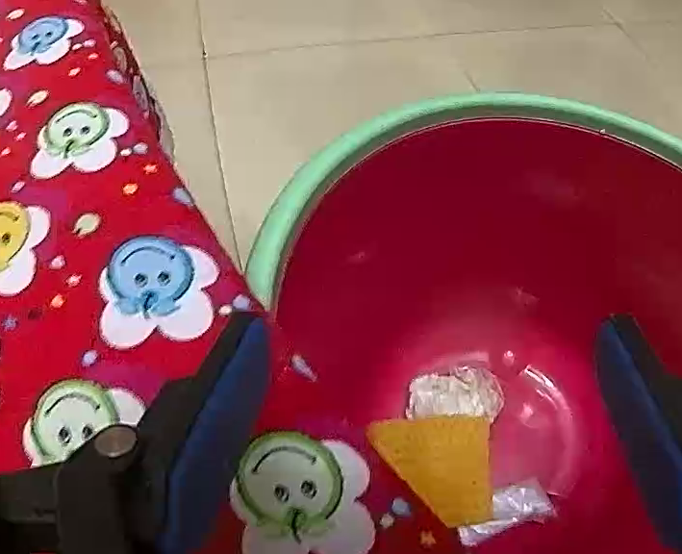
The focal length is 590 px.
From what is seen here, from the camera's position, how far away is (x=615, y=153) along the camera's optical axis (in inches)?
10.72

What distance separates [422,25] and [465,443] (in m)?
1.040

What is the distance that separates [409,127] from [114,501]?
0.733ft

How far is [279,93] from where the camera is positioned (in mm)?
1038

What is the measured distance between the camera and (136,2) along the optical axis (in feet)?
3.803

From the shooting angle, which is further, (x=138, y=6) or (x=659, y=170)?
(x=138, y=6)

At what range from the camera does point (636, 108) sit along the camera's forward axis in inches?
43.49

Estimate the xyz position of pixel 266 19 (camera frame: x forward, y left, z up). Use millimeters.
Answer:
(1154, 169, 529)

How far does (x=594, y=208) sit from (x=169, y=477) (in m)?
0.286

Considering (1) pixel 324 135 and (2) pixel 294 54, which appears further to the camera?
(2) pixel 294 54

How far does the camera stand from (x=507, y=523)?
0.345m

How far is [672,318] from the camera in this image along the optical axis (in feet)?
0.976

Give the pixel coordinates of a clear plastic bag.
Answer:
[511,505]

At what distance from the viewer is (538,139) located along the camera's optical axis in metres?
0.281

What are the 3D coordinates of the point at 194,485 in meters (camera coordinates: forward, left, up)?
(0.083, 0.022, -0.031)

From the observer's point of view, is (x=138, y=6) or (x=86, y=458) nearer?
(x=86, y=458)

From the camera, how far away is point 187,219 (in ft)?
0.620

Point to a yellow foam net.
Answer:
[439, 462]

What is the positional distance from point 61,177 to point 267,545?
0.449 ft
